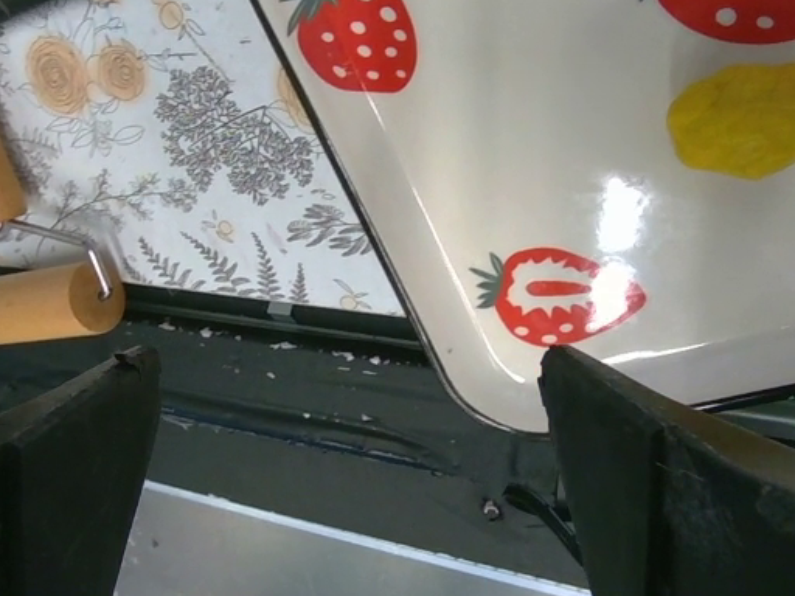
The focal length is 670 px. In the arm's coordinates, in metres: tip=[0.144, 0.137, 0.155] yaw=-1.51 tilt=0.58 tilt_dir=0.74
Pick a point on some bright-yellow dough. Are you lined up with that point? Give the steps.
Bright-yellow dough: at (761, 112)
Spot straight below the gripper: (493, 179)
Gap right in the image ≈ 0.087 m
Gap up in the image ≈ 0.035 m
Image right, in the arm's axes = (cos(yaw), sin(yaw)) = (cos(-1.51), sin(-1.51)) = (0.061, -0.998)
Image up, in the arm's axes = (-sin(yaw), cos(yaw)) = (0.998, 0.061)
Move = gap right * image right + gap up * image up = 0.087 * (0.061, -0.998) + 0.035 * (0.998, 0.061) = (0.040, -0.085) m
Goal = tip + move = (0.144, 0.137) + (0.040, -0.085) = (0.184, 0.052) m
Distance to move = sqrt(0.040^2 + (-0.085)^2) = 0.094 m
Lined up (within 0.02 m)? 0.094 >= 0.02, so no
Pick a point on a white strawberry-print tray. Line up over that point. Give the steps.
White strawberry-print tray: at (496, 27)
Spot straight below the gripper: (493, 179)
Gap right in the image ≈ -0.004 m
Gap up in the image ≈ 0.058 m
Image right, in the arm's axes = (cos(yaw), sin(yaw)) = (cos(-1.51), sin(-1.51)) = (0.061, -0.998)
Image up, in the arm's axes = (-sin(yaw), cos(yaw)) = (0.998, 0.061)
Move = gap right * image right + gap up * image up = -0.004 * (0.061, -0.998) + 0.058 * (0.998, 0.061) = (0.058, 0.008) m
Goal = tip + move = (0.144, 0.137) + (0.058, 0.008) = (0.202, 0.145) m
Distance to move = sqrt(0.058^2 + 0.008^2) = 0.059 m
Already lined up (within 0.02 m)? 0.059 >= 0.02, so no
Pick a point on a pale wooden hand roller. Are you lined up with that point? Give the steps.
Pale wooden hand roller: at (61, 300)
Spot straight below the gripper: (493, 179)
Gap right in the image ≈ -0.213 m
Gap up in the image ≈ -0.078 m
Image right, in the arm's axes = (cos(yaw), sin(yaw)) = (cos(-1.51), sin(-1.51)) = (0.061, -0.998)
Image up, in the arm's axes = (-sin(yaw), cos(yaw)) = (0.998, 0.061)
Move = gap right * image right + gap up * image up = -0.213 * (0.061, -0.998) + (-0.078) * (0.998, 0.061) = (-0.091, 0.208) m
Goal = tip + move = (0.144, 0.137) + (-0.091, 0.208) = (0.053, 0.345) m
Distance to move = sqrt((-0.091)^2 + 0.208^2) = 0.227 m
Lined up (within 0.02 m)? 0.227 >= 0.02, so no
